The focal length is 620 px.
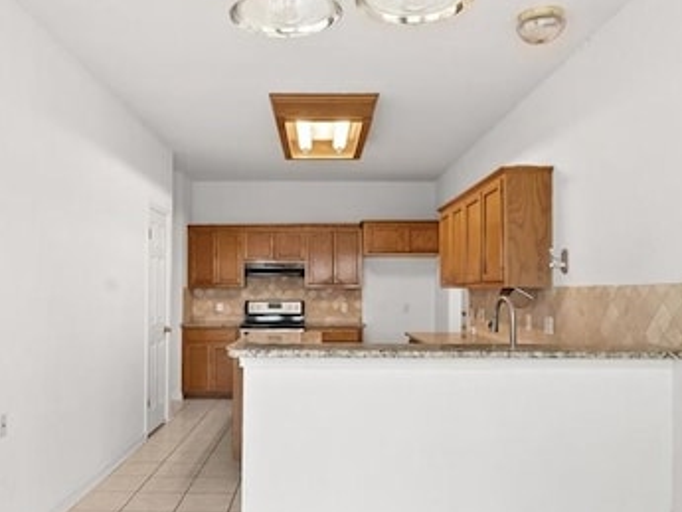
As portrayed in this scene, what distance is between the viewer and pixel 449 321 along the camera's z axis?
6960 mm

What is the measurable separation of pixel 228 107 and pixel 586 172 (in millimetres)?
2527

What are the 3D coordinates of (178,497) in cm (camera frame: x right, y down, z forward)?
(-101, 151, 373)

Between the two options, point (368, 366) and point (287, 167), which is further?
point (287, 167)

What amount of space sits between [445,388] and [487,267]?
6.41 feet

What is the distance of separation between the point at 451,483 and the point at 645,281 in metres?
1.26

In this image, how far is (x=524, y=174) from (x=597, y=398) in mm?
1819

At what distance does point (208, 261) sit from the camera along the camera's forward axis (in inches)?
290

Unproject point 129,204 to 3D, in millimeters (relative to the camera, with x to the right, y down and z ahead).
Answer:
(-1644, -391, 4753)

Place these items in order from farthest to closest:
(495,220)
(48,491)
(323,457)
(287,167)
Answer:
1. (287,167)
2. (495,220)
3. (48,491)
4. (323,457)

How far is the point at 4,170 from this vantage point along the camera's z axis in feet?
9.34

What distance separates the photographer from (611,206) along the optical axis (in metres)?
3.24

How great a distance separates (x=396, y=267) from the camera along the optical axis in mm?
7724

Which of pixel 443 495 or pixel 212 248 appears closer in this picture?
pixel 443 495

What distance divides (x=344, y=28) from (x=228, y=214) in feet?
15.1

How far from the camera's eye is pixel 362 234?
24.5 ft

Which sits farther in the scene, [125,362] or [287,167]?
[287,167]

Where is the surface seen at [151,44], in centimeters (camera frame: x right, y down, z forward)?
(-105, -116, 345)

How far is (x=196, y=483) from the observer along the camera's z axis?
13.2 ft

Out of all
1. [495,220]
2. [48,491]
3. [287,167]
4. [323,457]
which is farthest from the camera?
[287,167]

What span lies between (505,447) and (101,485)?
8.85 feet

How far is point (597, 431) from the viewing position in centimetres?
263

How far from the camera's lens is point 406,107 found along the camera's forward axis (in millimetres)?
4736
